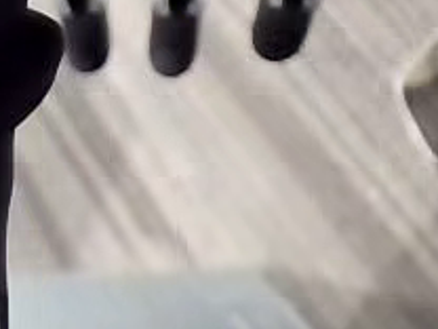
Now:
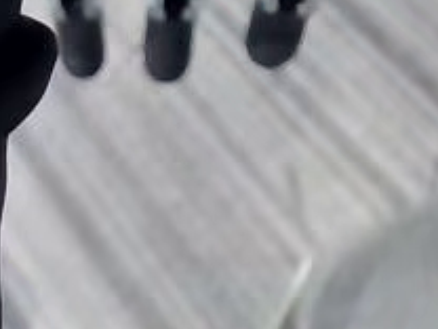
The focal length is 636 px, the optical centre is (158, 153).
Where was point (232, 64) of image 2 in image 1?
out of view
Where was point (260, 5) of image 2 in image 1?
on the gripper
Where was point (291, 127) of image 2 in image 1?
out of view
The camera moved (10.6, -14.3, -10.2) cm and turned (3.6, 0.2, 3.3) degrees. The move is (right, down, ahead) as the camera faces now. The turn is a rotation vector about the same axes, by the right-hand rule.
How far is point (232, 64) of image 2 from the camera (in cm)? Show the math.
Match in image 1: out of view, so can't triangulate
Depth by eye ~ 58.3 cm
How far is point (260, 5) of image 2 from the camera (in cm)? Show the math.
Match in image 1: it moves with the camera, so can't triangulate
Depth by eye ~ 17.3 cm
